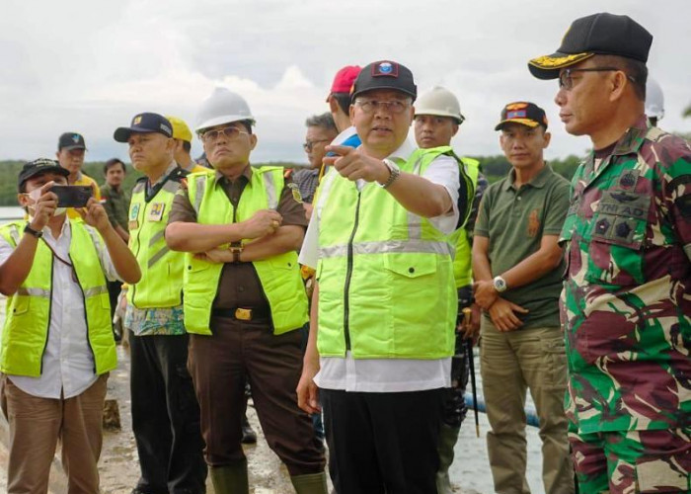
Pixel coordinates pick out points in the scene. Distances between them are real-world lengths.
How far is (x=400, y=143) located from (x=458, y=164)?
260 millimetres

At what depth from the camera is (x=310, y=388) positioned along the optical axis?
125 inches

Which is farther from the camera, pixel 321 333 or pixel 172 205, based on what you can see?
pixel 172 205

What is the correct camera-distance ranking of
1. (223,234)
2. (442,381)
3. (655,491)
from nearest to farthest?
(655,491) < (442,381) < (223,234)

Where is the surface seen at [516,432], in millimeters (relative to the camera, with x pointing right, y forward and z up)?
(967, 4258, -1045)

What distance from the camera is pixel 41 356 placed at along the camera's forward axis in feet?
12.3

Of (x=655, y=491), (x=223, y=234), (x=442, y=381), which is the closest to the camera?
(x=655, y=491)

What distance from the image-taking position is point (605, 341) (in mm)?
2346

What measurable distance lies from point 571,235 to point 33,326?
8.75 feet

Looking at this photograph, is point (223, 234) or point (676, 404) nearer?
point (676, 404)

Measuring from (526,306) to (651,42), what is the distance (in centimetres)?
194

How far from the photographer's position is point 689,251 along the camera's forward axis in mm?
2242

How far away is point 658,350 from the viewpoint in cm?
228

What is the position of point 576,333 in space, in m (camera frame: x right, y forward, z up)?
(0.75, 2.44, -0.28)

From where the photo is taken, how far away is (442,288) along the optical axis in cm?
286

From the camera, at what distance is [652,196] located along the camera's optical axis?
2293mm

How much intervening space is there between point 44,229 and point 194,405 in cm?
129

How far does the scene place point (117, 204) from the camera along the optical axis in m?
8.97

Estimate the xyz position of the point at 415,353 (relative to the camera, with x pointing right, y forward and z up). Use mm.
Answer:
(257, 2783, -392)

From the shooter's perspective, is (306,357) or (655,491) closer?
(655,491)

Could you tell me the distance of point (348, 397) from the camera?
2.85m

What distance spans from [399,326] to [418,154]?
2.31ft

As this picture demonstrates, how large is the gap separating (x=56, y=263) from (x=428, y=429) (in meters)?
2.17
